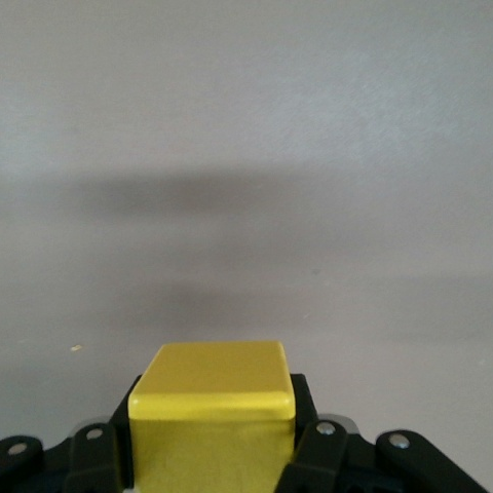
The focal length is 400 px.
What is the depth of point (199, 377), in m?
0.133
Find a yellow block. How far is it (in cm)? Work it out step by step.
Location: (211, 405)
Opposite edges: (129, 416), (294, 416)
Size in the image = 294 − 129 = 165 px
Real size ≈ 5.0 cm
Depth = focal length × real size ÷ size in the image = 400 × 5.0 ÷ 165 = 12.1 cm
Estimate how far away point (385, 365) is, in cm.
30.4
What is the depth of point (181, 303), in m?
0.306
